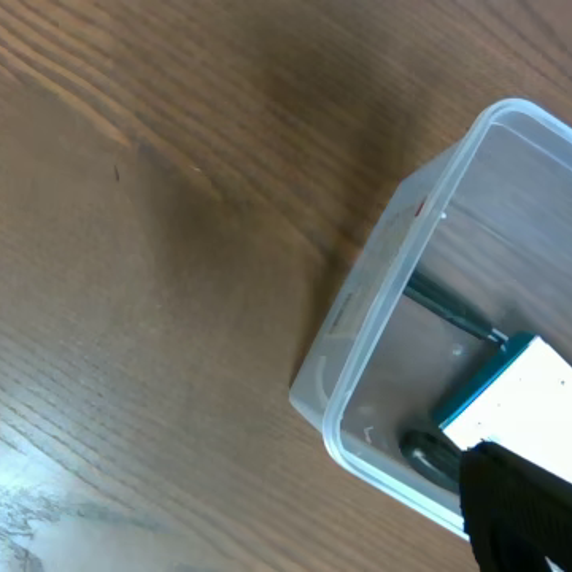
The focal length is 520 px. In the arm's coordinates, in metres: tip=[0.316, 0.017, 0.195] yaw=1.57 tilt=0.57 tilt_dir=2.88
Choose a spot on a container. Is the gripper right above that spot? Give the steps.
Container: pixel (523, 220)
Going straight down, the gripper lands at: (153, 376)
Error right in the image ≈ 0.242 m
Error up in the image ≈ 0.103 m
Image right, in the arm's axes = (cos(yaw), sin(yaw)) = (cos(1.57), sin(1.57)) = (0.001, 1.000)
Image up, in the arm's axes = (-sin(yaw), cos(yaw)) = (-1.000, 0.001)
Move = error right × image right + error up × image up = 0.242 × (0.001, 1.000) + 0.103 × (-1.000, 0.001) = (-0.103, 0.242) m
New position = tip + move = (0.316, 0.017) + (-0.103, 0.242) = (0.213, 0.259) m
Length of the move = √((-0.103)² + 0.242²) = 0.263 m
Lined up (within 0.02 m)? 0.263 ≥ 0.02, so no
